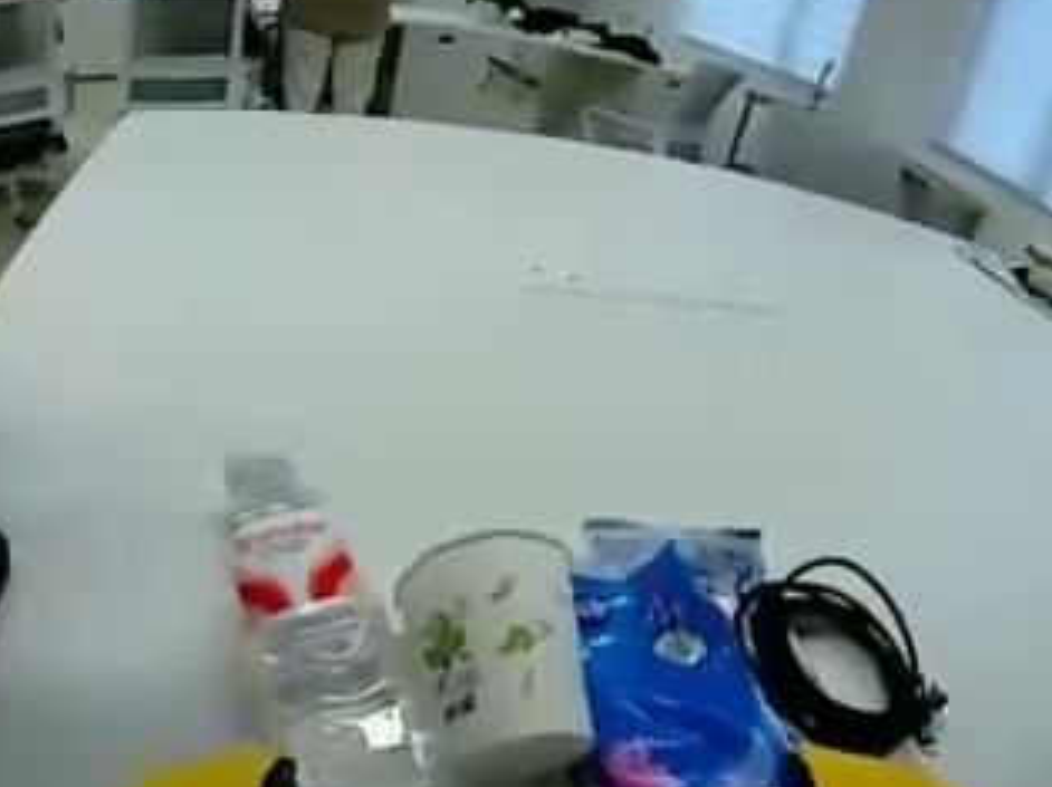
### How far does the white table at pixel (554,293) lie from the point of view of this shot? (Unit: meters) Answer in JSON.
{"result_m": 0.608}

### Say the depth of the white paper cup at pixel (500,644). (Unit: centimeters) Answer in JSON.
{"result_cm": 23.5}

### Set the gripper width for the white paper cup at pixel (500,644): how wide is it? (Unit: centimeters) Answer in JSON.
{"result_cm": 5.4}

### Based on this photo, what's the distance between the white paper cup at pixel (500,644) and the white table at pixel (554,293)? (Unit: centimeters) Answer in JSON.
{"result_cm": 42.6}

